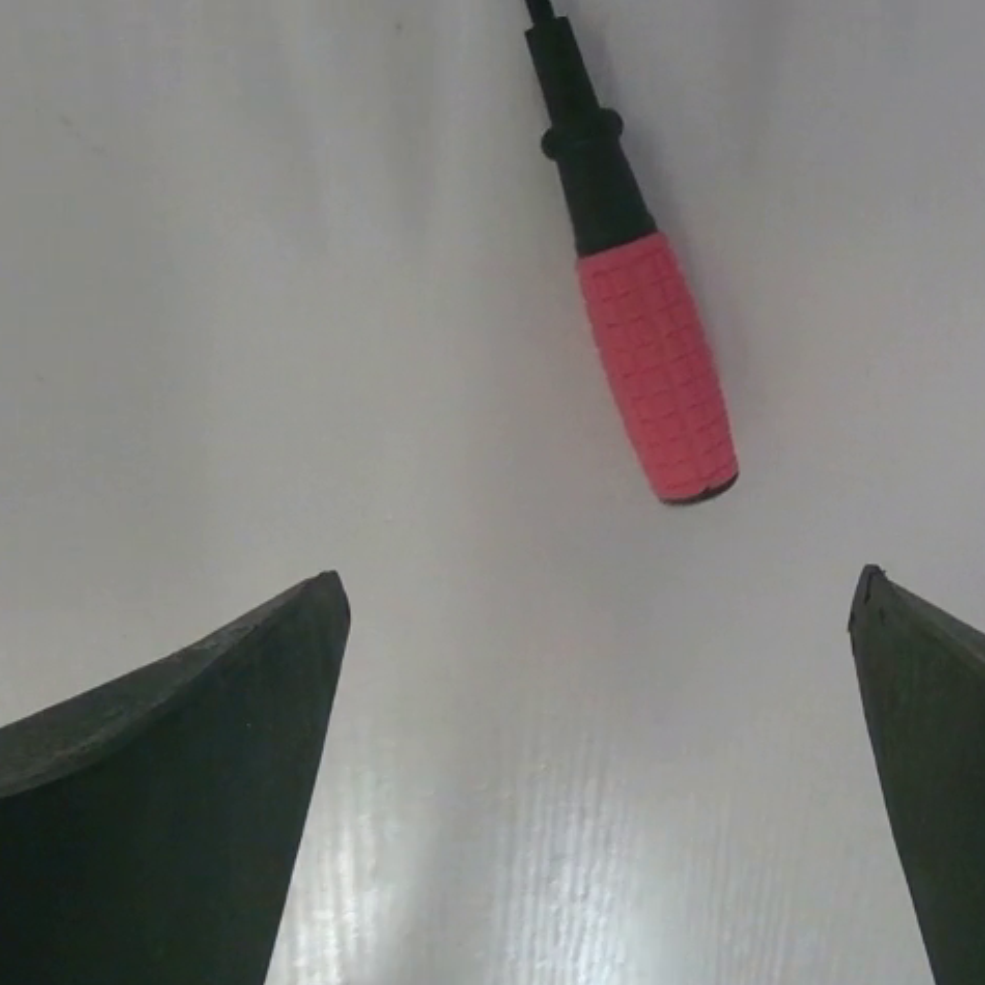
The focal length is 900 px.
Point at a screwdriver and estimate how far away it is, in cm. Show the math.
Pixel: (645, 318)
Endpoints: (576, 261), (661, 234)
Size in the image = √((661 − 576)² + (261 − 234)²) = 89 px
Physical size ≈ 1.8 cm
Depth = focal length × physical size ÷ size in the image = 900 × 1.8 ÷ 89 = 18.2 cm
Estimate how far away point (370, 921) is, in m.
0.248
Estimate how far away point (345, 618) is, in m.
0.151
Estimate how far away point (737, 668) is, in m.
0.231
